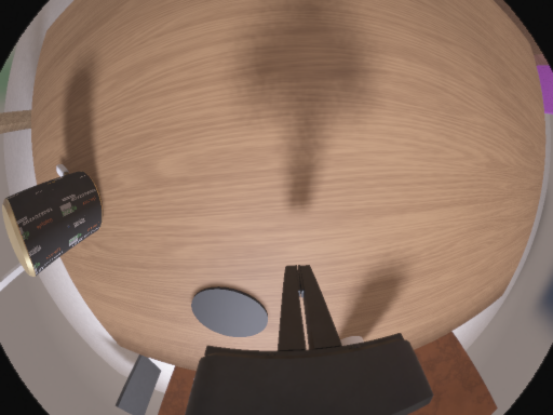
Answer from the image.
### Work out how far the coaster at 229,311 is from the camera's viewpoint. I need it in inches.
It's about 7.2 in away.

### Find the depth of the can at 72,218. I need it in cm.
Looks like 10.3 cm.

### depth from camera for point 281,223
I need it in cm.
It's about 15.1 cm away.

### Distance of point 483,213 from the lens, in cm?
Around 14.7 cm.

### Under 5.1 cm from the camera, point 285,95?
no

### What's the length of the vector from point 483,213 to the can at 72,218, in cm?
Just about 46.3 cm.

